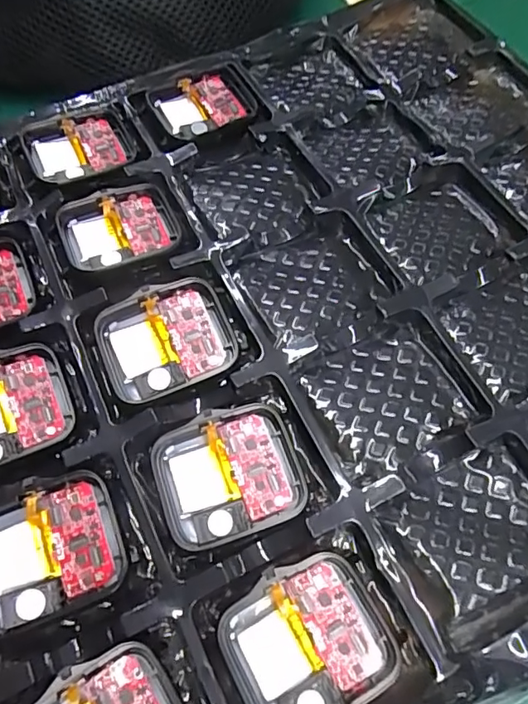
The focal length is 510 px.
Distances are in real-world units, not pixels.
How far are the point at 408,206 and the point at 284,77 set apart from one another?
92mm

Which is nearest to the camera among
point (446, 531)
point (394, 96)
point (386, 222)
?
point (446, 531)

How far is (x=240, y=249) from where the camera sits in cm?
18.6

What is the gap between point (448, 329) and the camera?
0.184 m

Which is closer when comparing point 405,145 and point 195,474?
point 195,474

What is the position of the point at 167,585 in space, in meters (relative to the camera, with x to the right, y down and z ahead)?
(-0.027, 0.065, 0.141)

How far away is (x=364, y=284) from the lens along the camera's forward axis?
191mm

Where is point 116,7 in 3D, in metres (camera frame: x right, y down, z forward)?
(-0.074, -0.172, 0.250)

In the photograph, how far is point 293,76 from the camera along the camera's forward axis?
244 mm

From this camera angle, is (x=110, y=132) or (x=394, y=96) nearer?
(x=110, y=132)

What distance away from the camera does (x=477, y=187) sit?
214 millimetres

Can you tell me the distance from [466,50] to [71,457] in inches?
9.49

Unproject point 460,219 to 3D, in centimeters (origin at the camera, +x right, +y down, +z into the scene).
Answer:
(7.7, -5.2, 20.6)

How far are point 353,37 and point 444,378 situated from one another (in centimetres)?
18.1

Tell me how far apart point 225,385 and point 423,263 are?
0.296ft

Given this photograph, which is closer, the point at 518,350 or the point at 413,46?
the point at 518,350

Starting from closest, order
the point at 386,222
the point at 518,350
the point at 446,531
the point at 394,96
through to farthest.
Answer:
1. the point at 446,531
2. the point at 518,350
3. the point at 386,222
4. the point at 394,96

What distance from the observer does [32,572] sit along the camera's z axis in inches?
5.55

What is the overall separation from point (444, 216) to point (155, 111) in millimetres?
127

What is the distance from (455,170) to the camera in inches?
8.42

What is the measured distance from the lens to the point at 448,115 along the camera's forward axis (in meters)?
0.232

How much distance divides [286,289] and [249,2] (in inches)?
7.91

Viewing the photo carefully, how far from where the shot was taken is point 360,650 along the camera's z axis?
0.459 ft
